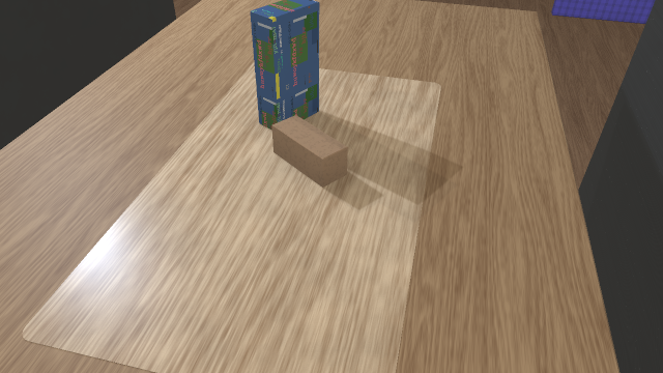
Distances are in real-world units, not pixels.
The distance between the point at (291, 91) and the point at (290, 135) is 8 centimetres.
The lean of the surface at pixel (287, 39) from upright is 0 degrees.
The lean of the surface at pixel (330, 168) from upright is 0 degrees.
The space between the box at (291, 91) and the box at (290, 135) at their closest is 3 centimetres.
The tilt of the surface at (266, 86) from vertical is 0 degrees.
